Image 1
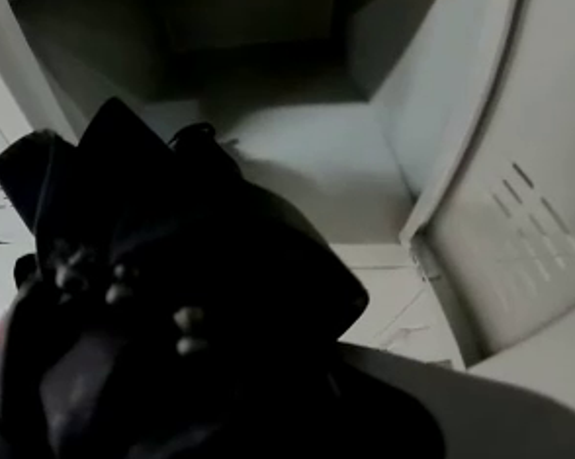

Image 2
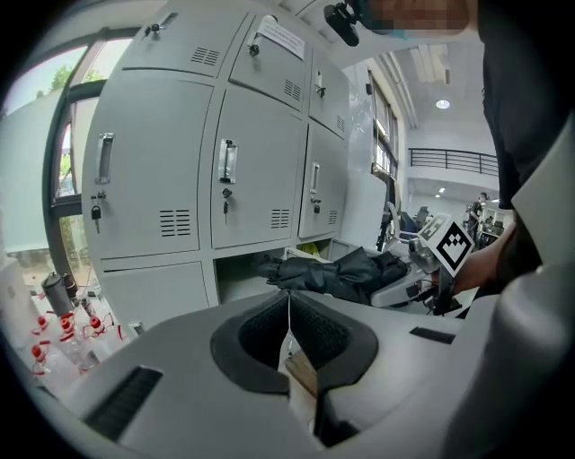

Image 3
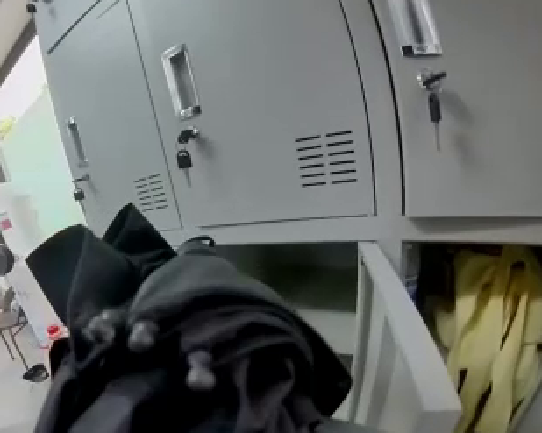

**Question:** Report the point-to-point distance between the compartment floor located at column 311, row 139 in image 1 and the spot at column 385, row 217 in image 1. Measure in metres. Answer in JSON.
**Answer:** {"value_m": 0.117}

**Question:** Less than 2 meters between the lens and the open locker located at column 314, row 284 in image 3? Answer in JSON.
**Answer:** {"value": true}

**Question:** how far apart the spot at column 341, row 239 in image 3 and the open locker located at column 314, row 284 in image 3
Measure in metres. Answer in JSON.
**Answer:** {"value_m": 0.382}

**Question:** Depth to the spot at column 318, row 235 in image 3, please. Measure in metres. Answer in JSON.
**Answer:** {"value_m": 0.369}

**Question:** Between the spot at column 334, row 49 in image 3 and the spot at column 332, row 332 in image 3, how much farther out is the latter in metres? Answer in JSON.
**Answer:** {"value_m": 0.191}

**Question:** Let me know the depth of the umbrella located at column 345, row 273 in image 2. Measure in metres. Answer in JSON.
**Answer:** {"value_m": 0.196}

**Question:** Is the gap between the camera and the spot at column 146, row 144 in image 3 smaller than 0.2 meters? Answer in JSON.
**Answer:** {"value": false}

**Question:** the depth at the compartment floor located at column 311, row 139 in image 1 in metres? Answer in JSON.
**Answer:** {"value_m": 0.319}

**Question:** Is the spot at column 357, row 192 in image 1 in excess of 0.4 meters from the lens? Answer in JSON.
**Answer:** {"value": false}

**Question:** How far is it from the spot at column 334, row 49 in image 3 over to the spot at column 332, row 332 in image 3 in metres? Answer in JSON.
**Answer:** {"value_m": 0.456}

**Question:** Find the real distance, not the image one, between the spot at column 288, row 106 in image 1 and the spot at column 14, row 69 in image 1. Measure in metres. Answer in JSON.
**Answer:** {"value_m": 0.304}

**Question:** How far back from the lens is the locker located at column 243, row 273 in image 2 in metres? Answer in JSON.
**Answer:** {"value_m": 0.659}

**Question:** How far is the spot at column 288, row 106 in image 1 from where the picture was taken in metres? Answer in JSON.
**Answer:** {"value_m": 0.357}

